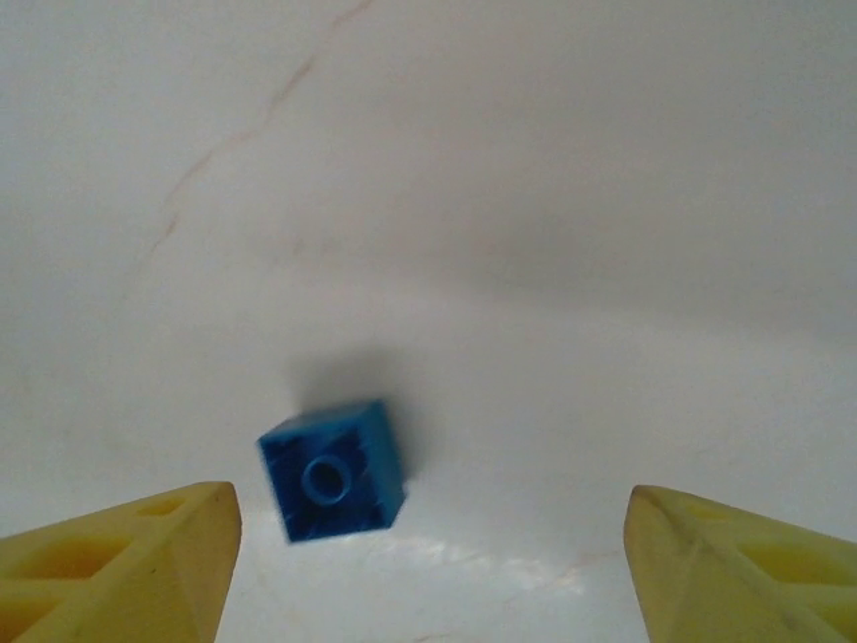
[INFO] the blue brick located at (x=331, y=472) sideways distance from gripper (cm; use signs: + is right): -3
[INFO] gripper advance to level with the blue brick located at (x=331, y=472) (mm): 44
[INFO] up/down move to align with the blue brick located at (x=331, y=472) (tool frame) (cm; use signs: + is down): 3
